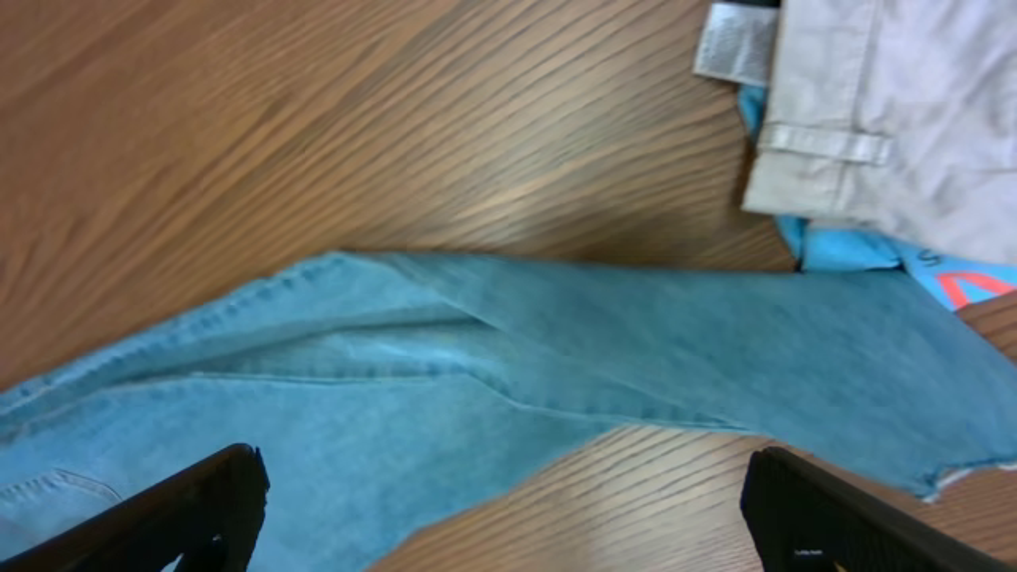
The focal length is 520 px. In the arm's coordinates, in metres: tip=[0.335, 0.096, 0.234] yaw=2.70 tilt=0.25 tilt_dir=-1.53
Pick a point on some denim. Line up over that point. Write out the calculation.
Denim: at (415, 372)
Going straight down, the gripper lands at: (550, 262)
Error right in the picture ≈ -0.091 m
Error up in the picture ≈ -0.079 m
Picture right, in the arm's axes = (cos(yaw), sin(yaw)) = (cos(2.70), sin(2.70)) = (-0.904, 0.427)
Picture up, in the arm's axes = (-sin(yaw), cos(yaw)) = (-0.427, -0.904)
Move = error right * picture right + error up * picture up = -0.091 * (-0.904, 0.427) + (-0.079) * (-0.427, -0.904) = (0.116, 0.033) m
Target = tip + move = (0.335, 0.096) + (0.116, 0.033) = (0.451, 0.129) m
Length of the move = sqrt(0.116^2 + 0.033^2) = 0.121 m
Lined up already (within 0.02 m)? 0.121 >= 0.02, so no
